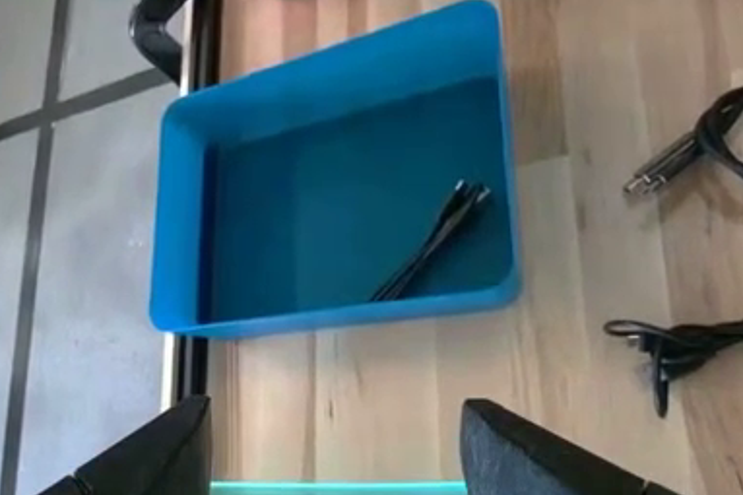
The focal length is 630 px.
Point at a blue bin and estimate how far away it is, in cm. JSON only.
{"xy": [323, 150], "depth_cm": 49.2}
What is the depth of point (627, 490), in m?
0.072
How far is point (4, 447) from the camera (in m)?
1.953
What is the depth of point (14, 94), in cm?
239.9
